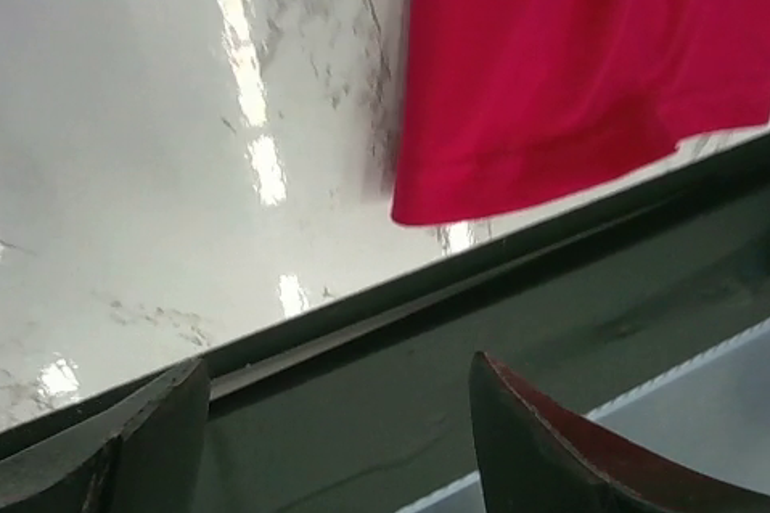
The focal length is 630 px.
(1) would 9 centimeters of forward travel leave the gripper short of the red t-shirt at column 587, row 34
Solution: yes
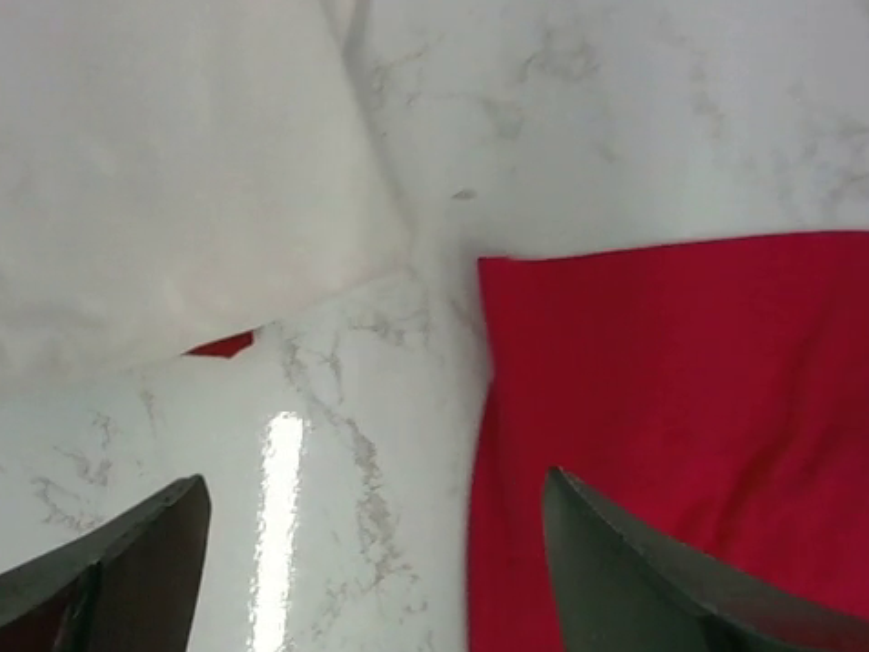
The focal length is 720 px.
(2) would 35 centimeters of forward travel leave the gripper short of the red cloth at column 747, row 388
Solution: no
